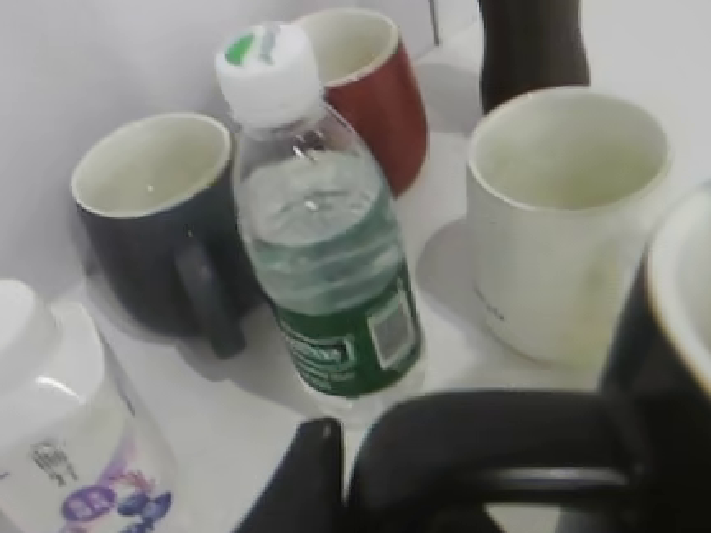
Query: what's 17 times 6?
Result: 17 times 6 is 102.
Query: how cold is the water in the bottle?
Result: Can't tell its temperature from a photo.
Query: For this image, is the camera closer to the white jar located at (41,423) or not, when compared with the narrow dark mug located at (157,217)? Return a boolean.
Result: True
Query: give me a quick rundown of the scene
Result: Several mugs in different colours stand on a white surface around a clear plastic bottle with a green label. A white container with purple graphics is at the lower left, and a dark upright object is at the top. Black gripper parts show along the bottom edge.
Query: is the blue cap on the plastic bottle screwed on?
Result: The cap is on the bottle, but it's white with a green mark on top, not blue.
